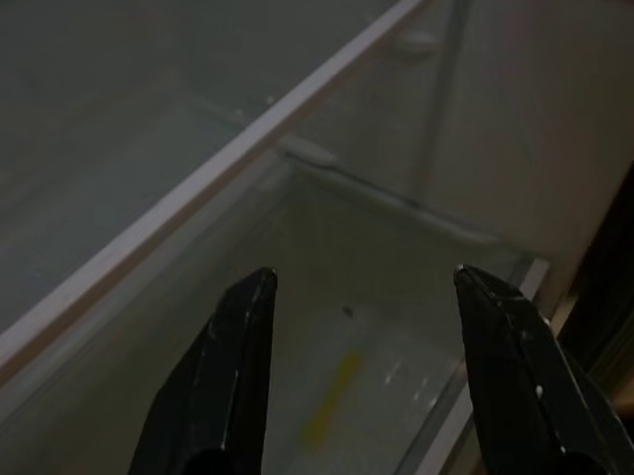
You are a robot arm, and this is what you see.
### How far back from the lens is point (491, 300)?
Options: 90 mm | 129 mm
90 mm

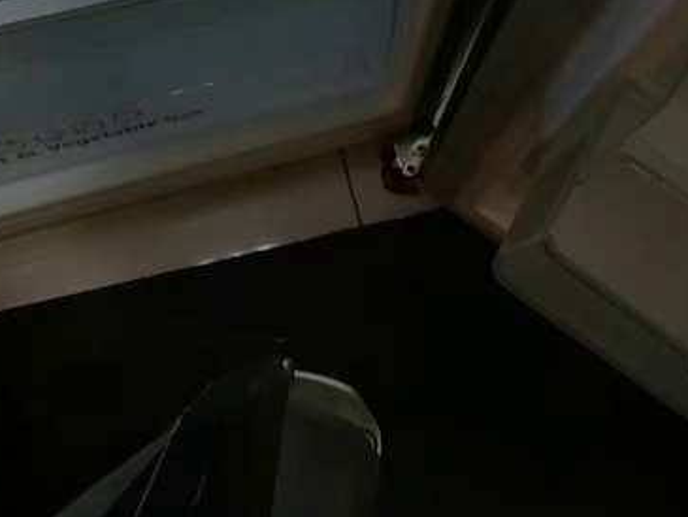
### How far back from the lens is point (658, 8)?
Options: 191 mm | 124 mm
191 mm

